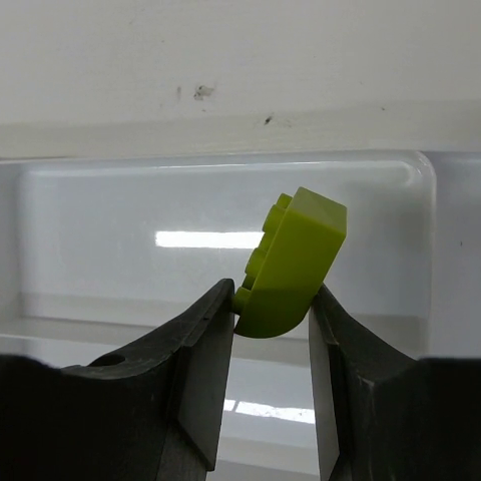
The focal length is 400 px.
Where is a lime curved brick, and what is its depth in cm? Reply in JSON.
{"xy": [305, 224], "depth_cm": 11.7}
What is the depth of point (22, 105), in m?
0.26
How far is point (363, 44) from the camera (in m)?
0.20
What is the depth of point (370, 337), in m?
0.09
